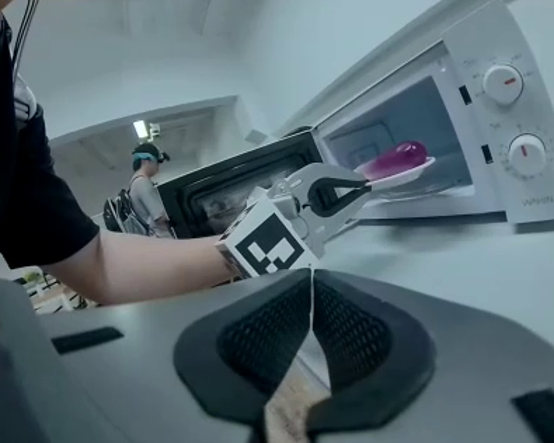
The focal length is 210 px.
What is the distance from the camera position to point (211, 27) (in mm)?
2071

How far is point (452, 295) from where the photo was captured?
17.5 cm

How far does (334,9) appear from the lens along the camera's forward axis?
100.2 cm

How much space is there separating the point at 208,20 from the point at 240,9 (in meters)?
0.449

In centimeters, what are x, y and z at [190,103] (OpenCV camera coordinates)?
(-106.9, -131.7, 219.2)

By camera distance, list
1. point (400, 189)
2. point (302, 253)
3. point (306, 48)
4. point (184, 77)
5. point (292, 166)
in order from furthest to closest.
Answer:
point (184, 77) > point (306, 48) > point (292, 166) > point (400, 189) > point (302, 253)

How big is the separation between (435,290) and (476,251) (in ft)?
0.259

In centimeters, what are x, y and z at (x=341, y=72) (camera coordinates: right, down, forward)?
(46.1, -111.4, 128.2)

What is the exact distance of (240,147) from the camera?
3.330 meters

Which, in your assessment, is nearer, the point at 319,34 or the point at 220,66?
the point at 319,34

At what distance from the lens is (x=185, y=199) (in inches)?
16.38

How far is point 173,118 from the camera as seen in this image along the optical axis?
3698mm

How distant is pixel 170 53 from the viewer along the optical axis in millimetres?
2025

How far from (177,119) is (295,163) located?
4.285 meters

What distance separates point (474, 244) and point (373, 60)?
5.067ft

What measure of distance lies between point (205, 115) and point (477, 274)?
15.153 ft

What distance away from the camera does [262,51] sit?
1.898 metres

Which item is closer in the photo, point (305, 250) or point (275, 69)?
point (305, 250)

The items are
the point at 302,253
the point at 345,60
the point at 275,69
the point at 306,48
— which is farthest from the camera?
the point at 275,69

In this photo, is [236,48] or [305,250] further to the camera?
[236,48]

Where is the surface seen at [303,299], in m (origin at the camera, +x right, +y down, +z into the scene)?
(0.013, 0.040, 0.108)

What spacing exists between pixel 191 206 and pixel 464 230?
1.565 ft

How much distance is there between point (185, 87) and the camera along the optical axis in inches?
84.31
